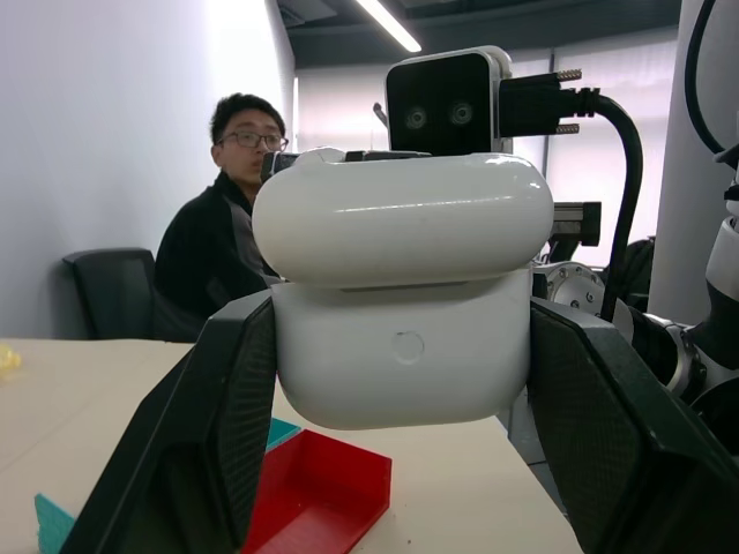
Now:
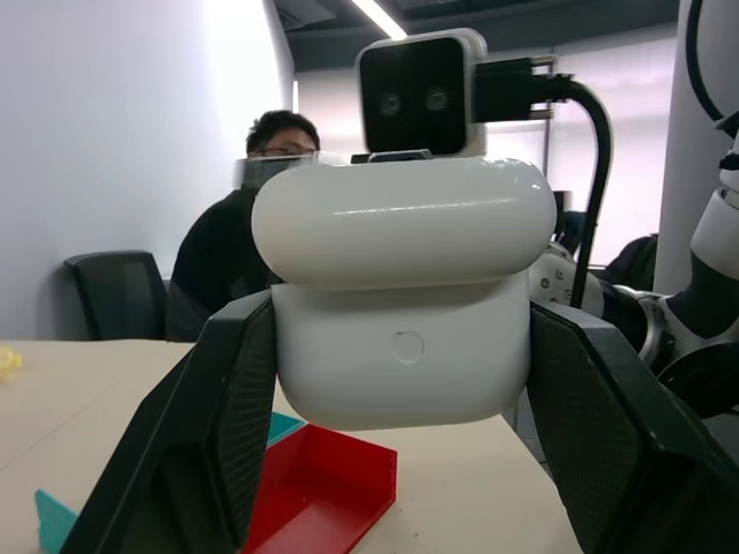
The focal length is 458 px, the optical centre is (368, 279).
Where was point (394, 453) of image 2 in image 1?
[389, 460]
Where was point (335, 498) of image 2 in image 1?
[330, 503]
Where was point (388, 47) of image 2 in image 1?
moved
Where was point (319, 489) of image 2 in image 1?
[315, 495]
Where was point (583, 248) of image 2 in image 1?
moved
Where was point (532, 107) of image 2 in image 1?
moved
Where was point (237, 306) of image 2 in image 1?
on the gripper
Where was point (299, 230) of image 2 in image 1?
moved
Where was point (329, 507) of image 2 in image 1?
[325, 513]
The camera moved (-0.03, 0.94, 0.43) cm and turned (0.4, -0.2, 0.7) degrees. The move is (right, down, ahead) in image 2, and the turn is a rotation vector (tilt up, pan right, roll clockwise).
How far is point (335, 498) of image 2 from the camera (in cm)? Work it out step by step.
Same point in image 1: (330, 503)
Lens distortion: small
With the camera's turn undone = (330, 503) rotated by (-0.4, 0.2, -0.7) degrees = (334, 507)
Disparity in y = 507 − 498 = 9 px, too small to triangulate
Depth ≈ 33.7 cm
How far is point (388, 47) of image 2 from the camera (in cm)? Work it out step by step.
Same point in image 1: it moved, so can't triangulate
Depth ≈ 17.8 cm
